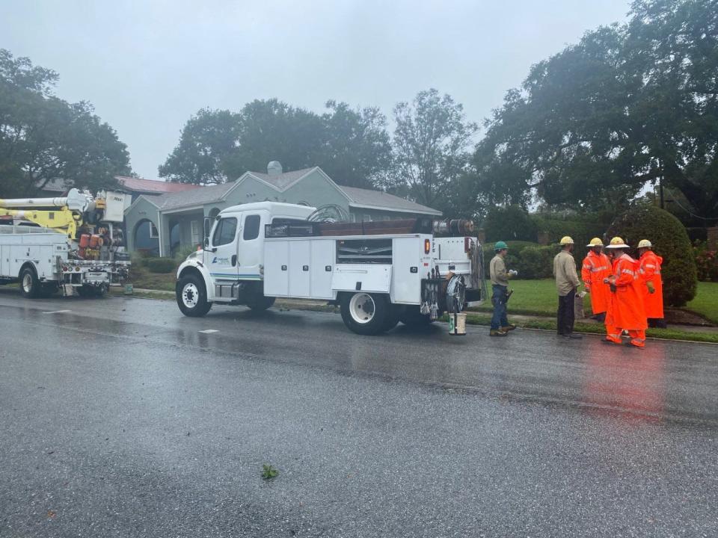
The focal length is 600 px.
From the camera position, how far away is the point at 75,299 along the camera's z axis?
18484 millimetres

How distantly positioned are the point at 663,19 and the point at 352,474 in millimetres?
28612

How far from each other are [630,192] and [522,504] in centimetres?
3263

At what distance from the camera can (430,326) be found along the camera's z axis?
12.2 meters

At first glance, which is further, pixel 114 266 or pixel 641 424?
pixel 114 266

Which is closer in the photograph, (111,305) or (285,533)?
(285,533)

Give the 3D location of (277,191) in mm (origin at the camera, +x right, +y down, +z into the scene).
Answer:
(-3755, -3549, 27328)

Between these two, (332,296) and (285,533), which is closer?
(285,533)

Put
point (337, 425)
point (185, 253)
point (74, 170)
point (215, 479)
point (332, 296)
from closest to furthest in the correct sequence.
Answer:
point (215, 479) → point (337, 425) → point (332, 296) → point (185, 253) → point (74, 170)

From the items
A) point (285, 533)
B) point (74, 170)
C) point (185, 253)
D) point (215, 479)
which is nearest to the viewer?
point (285, 533)

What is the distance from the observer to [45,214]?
63.5 feet

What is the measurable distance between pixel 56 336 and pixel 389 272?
5922 mm

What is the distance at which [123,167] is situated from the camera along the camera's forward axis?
40.7m

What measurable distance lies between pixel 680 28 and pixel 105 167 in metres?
32.9

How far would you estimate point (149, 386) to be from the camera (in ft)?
22.1

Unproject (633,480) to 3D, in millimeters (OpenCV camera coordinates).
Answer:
(1847, 1424, 4004)

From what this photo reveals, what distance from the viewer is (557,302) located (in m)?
14.5

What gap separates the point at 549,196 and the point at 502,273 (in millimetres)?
22358

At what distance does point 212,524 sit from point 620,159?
1055 inches

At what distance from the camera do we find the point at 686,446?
15.4 feet

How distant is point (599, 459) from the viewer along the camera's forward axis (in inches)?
174

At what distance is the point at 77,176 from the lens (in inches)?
1467

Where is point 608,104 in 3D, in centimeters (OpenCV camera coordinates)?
(1125, -744, 2689)
